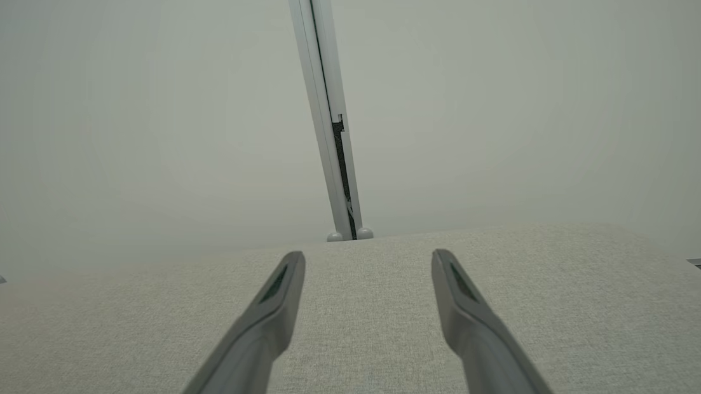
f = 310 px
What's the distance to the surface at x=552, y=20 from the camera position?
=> 22.4 inches from the camera.
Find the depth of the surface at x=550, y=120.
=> Its depth is about 24.8 inches.
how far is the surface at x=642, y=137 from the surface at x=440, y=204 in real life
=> Estimated: 17.1 inches.
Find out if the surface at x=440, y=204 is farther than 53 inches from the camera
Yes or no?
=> No
